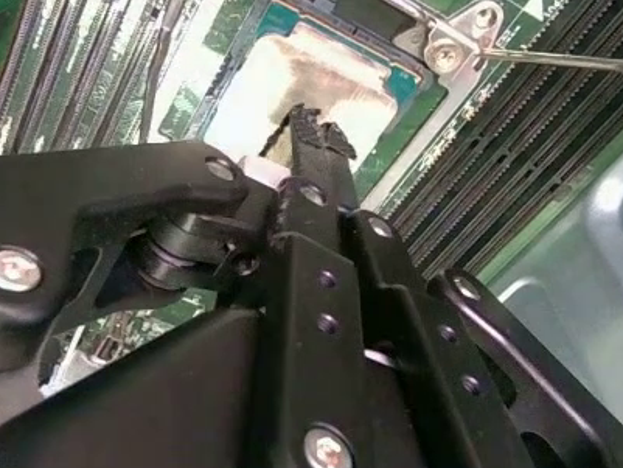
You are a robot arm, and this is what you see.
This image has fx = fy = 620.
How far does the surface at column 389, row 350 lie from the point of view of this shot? 9.9 cm.
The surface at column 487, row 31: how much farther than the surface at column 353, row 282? 6.1 cm.
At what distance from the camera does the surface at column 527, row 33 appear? 16.1 cm.
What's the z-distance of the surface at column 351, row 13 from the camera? 15.4 cm.
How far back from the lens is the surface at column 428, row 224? 19.8 cm.
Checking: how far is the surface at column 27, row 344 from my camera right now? 6.6 cm.
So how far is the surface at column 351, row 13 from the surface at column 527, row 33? 4.7 cm.
